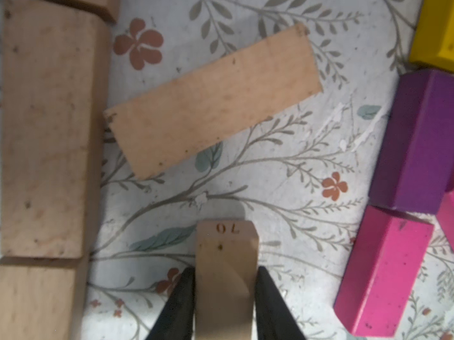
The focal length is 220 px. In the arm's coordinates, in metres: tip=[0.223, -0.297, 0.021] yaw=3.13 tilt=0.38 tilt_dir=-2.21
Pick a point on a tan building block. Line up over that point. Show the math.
Tan building block: pixel (223, 250)
Spot straight below the gripper: (223, 277)
Offset right in the image ≈ -0.003 m
Offset up in the image ≈ 0.019 m
Image right, in the arm's axes = (cos(yaw), sin(yaw)) = (cos(3.13), sin(3.13)) = (-1.000, 0.012)
Image up, in the arm's axes = (-sin(yaw), cos(yaw)) = (-0.012, -1.000)
Move = offset right * image right + offset up * image up = -0.003 * (-1.000, 0.012) + 0.019 * (-0.012, -1.000) = (0.003, -0.019) m
Goal = tip + move = (0.223, -0.297) + (0.003, -0.019) = (0.226, -0.316) m
Length of the move = sqrt(0.003^2 + (-0.019)^2) = 0.019 m
Lined up before the move (within 0.02 m)? 0.019 < 0.02, so yes
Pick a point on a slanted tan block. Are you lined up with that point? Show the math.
Slanted tan block: pixel (211, 101)
Spot straight below the gripper: (223, 277)
Offset right in the image ≈ -0.006 m
Offset up in the image ≈ 0.070 m
Image right, in the arm's axes = (cos(yaw), sin(yaw)) = (cos(3.13), sin(3.13)) = (-1.000, 0.012)
Image up, in the arm's axes = (-sin(yaw), cos(yaw)) = (-0.012, -1.000)
Move = offset right * image right + offset up * image up = -0.006 * (-1.000, 0.012) + 0.070 * (-0.012, -1.000) = (0.005, -0.070) m
Goal = tip + move = (0.223, -0.297) + (0.005, -0.070) = (0.228, -0.367) m
Length of the move = sqrt(0.005^2 + (-0.070)^2) = 0.070 m
Lined up (within 0.02 m)? 0.070 >= 0.02, so no
